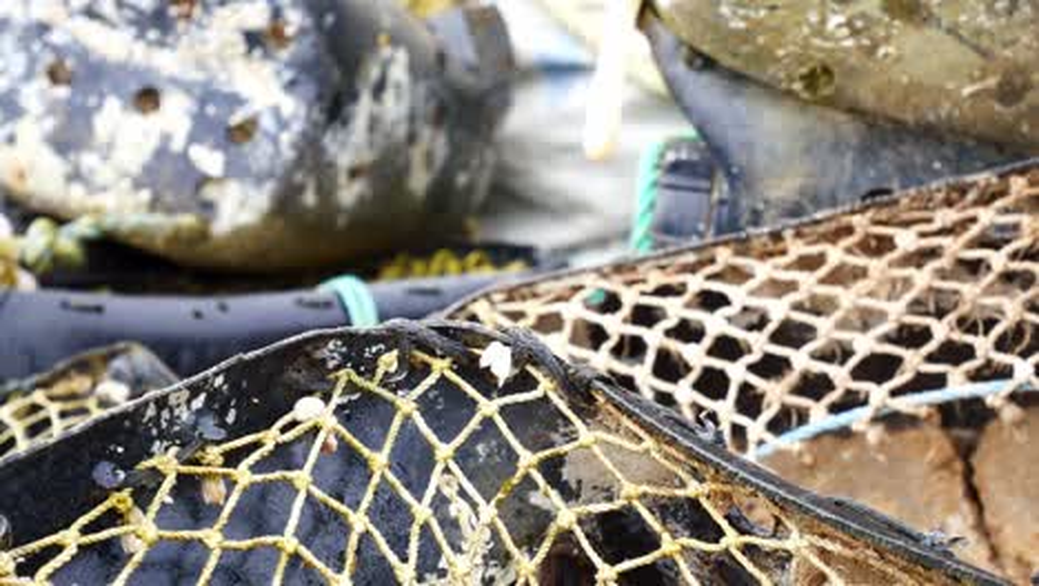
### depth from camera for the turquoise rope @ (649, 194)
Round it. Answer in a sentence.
I'd estimate 1.7 m.

